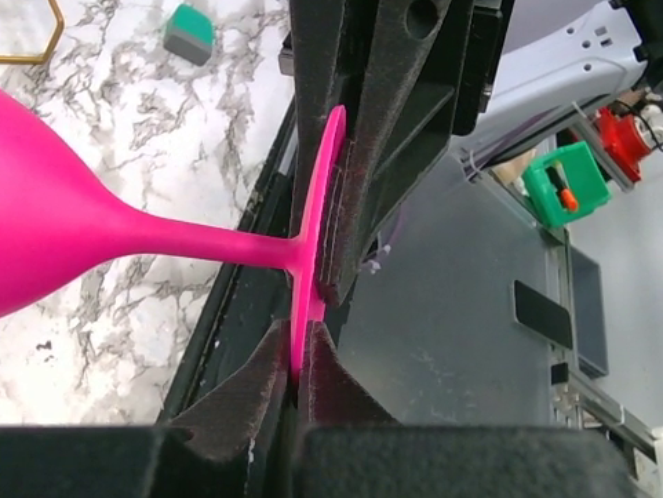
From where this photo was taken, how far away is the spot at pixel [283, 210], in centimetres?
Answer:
55.1
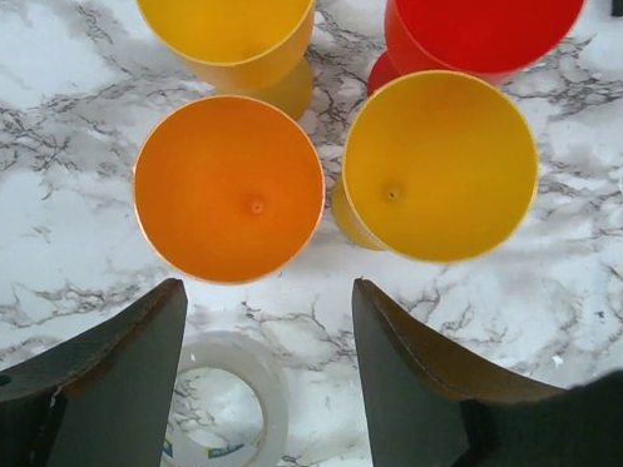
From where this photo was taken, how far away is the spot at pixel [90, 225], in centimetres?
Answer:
37.7
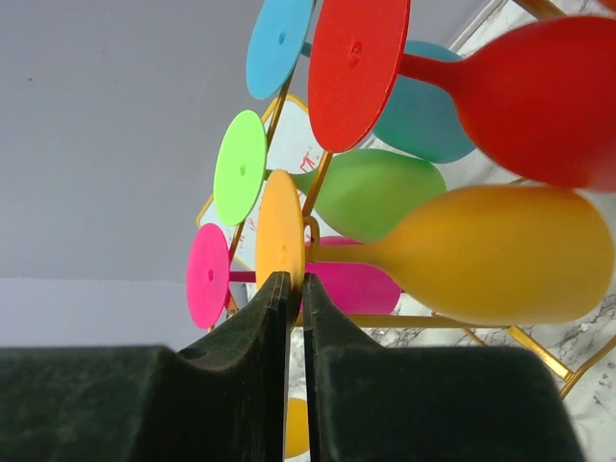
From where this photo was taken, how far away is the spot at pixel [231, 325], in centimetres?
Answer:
9.2
